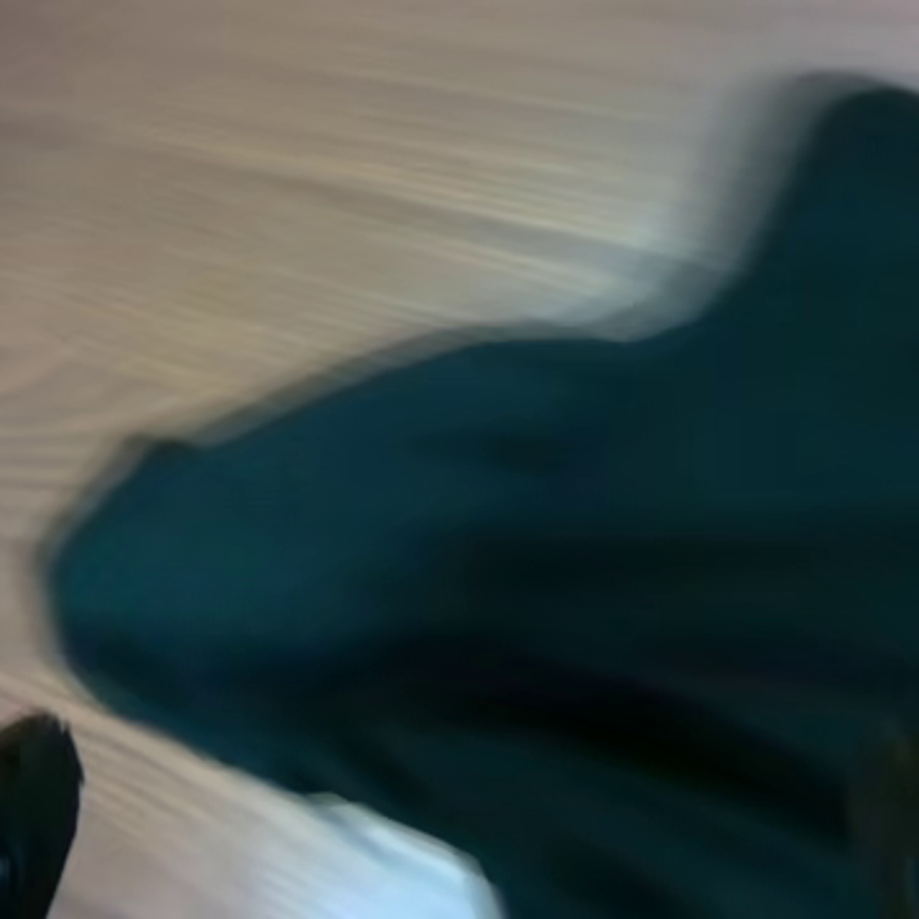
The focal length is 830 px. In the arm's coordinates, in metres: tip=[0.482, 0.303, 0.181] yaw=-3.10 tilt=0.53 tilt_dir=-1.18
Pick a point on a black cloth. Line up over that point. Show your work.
Black cloth: pixel (547, 598)
Spot straight below the gripper: (577, 598)
Offset right in the picture ≈ -0.010 m
Offset up in the picture ≈ 0.000 m
Picture right, in the arm's axes = (cos(yaw), sin(yaw)) = (cos(-3.10), sin(-3.10)) = (-0.999, -0.042)
Picture up, in the arm's axes = (-sin(yaw), cos(yaw)) = (0.042, -0.999)
Move = offset right * picture right + offset up * picture up = -0.010 * (-0.999, -0.042) + 0.000 * (0.042, -0.999) = (0.010, 0.000) m
Target = tip + move = (0.482, 0.303) + (0.010, 0.000) = (0.492, 0.303) m
Distance to move = sqrt(0.010^2 + 0.000^2) = 0.010 m
Lined up already (within 0.02 m)? 0.010 < 0.02, so yes
